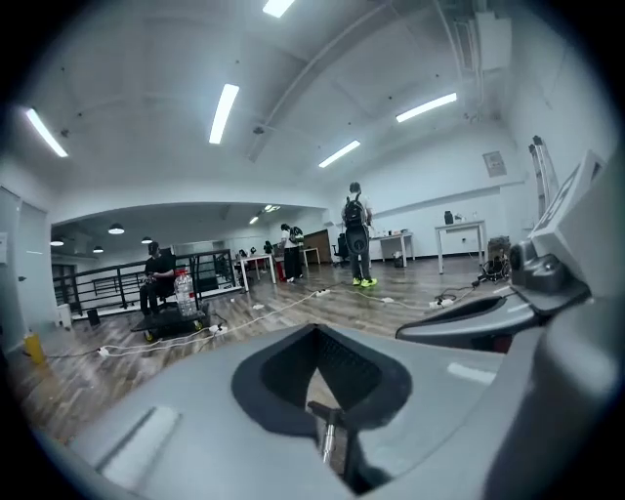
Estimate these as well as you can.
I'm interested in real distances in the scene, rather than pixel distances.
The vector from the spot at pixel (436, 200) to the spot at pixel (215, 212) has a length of 23.3 ft.
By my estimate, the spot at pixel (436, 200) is 9.4 ft from the camera.
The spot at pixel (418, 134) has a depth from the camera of 8.6 ft.
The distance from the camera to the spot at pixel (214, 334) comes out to 3.9 ft.
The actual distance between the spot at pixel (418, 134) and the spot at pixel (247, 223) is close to 21.2 ft.
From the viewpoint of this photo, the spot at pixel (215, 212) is 16.3 ft away.
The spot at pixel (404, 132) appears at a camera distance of 8.8 ft.
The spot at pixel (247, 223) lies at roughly 18.9 ft from the camera.
